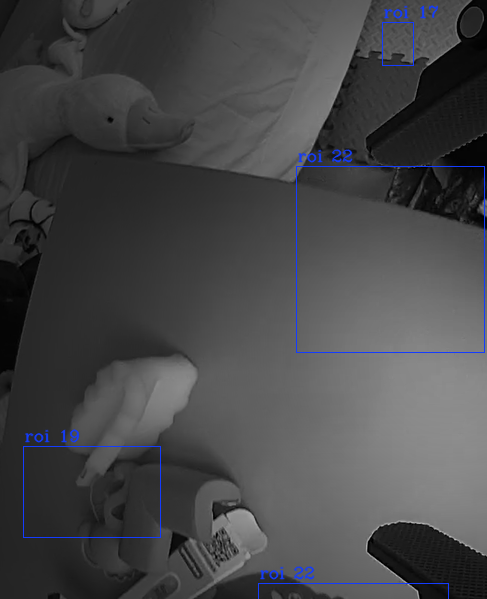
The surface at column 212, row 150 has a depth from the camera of 831 millimeters.
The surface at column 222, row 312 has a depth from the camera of 253 millimeters.
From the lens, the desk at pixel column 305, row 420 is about 215 millimeters away.
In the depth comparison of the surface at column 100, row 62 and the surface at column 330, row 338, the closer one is the surface at column 330, row 338.
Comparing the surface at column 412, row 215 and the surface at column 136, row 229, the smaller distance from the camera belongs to the surface at column 412, row 215.
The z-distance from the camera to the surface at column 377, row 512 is 186 millimeters.
